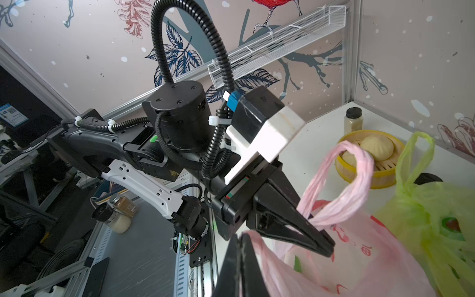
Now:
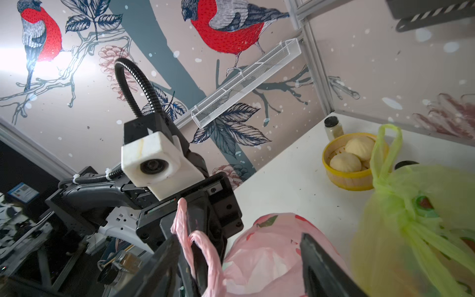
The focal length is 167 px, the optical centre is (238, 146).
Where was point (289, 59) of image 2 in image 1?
[329, 31]
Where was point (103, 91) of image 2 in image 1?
[108, 16]
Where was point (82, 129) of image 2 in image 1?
[80, 58]
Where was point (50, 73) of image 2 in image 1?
out of view
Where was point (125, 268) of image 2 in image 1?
[118, 209]
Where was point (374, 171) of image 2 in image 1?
[399, 178]
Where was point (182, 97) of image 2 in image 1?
[200, 46]
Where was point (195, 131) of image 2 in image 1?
[207, 89]
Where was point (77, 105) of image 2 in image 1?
[75, 26]
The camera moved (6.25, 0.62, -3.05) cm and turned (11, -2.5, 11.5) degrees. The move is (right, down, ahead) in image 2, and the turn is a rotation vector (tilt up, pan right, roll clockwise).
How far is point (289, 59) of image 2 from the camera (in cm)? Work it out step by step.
Match in image 1: (329, 31)
Lens distortion: small, but non-square pixels can throw off triangulation
Depth by eye ≈ 61.1 cm
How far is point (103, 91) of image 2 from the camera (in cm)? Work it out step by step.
Match in image 1: (108, 16)
Lens distortion: small, but non-square pixels can throw off triangulation
Depth by eye ≈ 57.0 cm
